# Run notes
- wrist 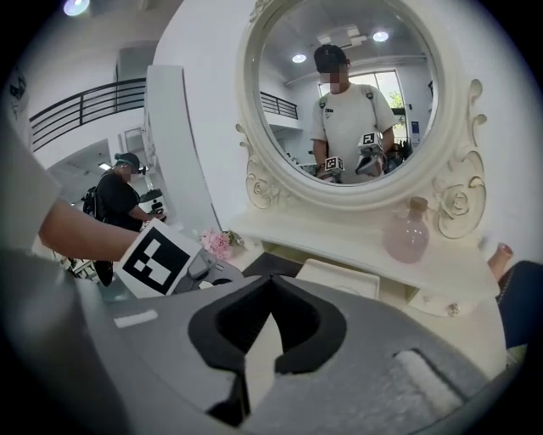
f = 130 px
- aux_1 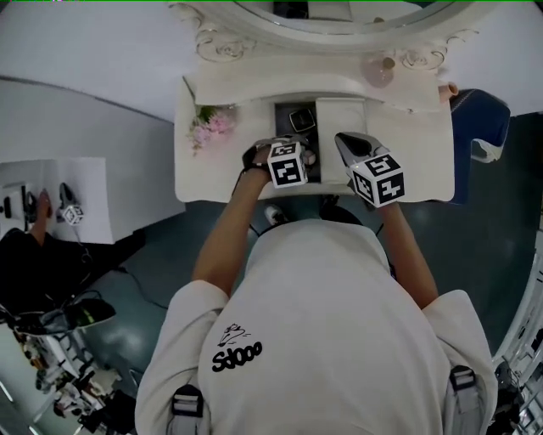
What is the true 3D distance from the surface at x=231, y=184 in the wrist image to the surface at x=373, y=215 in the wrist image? 22.0 inches.
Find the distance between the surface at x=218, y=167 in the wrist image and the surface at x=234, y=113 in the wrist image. 11.9 inches.
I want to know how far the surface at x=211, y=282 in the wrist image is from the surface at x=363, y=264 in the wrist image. 9.5 inches.
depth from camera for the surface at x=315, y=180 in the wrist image 12.6 inches.
